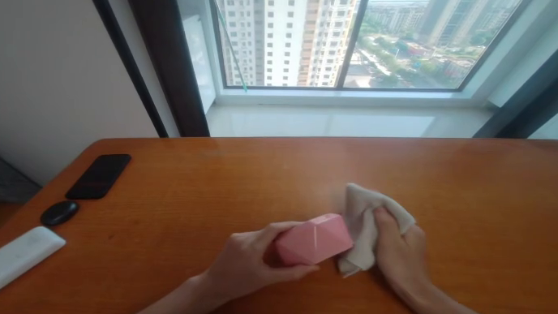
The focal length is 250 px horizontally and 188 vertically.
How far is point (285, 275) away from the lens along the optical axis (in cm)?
29.3

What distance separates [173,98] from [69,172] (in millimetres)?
345

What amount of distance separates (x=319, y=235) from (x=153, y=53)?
2.019ft

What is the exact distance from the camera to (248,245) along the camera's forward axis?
0.296 metres

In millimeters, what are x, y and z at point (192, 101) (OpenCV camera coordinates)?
(-241, -204, 687)

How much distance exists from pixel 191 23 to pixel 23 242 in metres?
1.784

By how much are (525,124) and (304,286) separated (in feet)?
2.778

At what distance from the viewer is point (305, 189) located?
0.491m

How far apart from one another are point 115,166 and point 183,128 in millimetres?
257

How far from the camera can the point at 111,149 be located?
607mm

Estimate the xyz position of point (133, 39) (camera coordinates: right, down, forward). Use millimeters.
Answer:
(-296, -314, 496)

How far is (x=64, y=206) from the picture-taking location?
44.6cm

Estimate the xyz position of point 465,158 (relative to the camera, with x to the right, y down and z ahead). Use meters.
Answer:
(0.405, 0.006, 0.582)

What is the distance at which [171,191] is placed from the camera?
485mm

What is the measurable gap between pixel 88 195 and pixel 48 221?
8.5 cm

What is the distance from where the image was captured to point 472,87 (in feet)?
7.012

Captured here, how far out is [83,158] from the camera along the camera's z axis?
574 millimetres

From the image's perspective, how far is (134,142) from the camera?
65.1 centimetres
